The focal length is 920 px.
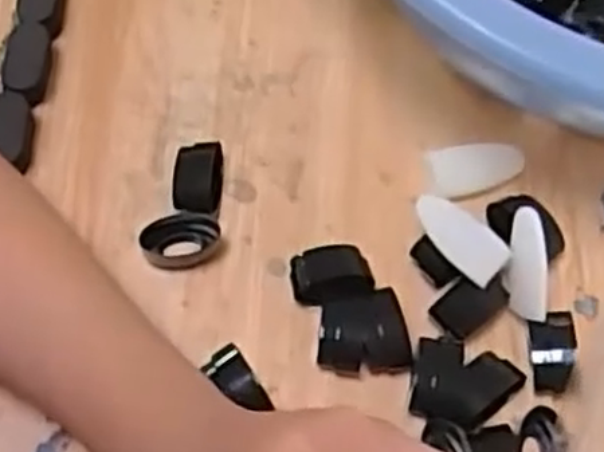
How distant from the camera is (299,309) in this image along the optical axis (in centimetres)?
39.4

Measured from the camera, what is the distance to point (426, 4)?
33.4cm

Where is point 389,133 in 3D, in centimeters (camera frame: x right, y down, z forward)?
(4.0, -4.4, 43.2)

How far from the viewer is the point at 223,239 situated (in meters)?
0.400

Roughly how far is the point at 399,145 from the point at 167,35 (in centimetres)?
12.7

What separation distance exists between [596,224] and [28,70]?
26.9cm

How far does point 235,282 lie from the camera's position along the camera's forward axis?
39.7 centimetres

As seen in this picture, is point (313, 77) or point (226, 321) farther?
point (313, 77)

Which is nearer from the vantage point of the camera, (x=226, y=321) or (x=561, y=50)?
(x=561, y=50)

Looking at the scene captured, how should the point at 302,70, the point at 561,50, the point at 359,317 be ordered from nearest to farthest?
the point at 561,50 < the point at 359,317 < the point at 302,70

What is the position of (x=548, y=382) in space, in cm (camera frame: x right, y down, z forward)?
(10.0, 6.4, 38.8)

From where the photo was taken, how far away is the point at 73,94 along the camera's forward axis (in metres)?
0.434

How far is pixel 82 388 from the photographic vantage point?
296mm

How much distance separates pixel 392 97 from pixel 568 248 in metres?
0.106

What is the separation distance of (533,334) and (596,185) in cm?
8.7

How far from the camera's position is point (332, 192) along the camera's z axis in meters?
0.417

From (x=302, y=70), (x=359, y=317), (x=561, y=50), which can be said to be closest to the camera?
(x=561, y=50)

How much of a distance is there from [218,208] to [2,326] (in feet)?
0.387

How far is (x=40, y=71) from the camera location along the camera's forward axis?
0.420 m

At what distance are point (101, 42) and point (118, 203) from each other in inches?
3.56

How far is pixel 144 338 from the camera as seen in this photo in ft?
1.045

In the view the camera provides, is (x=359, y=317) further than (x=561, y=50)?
Yes

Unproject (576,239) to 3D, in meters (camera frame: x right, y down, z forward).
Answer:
(0.121, 0.006, 0.420)
